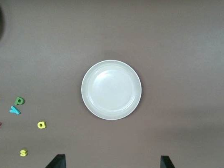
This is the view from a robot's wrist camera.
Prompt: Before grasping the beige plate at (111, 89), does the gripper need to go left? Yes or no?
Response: yes

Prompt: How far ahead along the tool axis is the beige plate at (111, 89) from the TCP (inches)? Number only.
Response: 15.7

